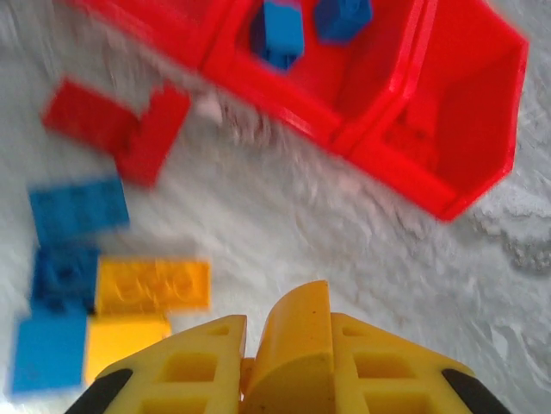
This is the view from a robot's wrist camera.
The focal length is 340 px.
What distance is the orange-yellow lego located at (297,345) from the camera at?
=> 63 millimetres
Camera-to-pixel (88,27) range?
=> 229 millimetres
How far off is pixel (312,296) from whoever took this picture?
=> 81 millimetres
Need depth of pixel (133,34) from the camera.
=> 212 millimetres
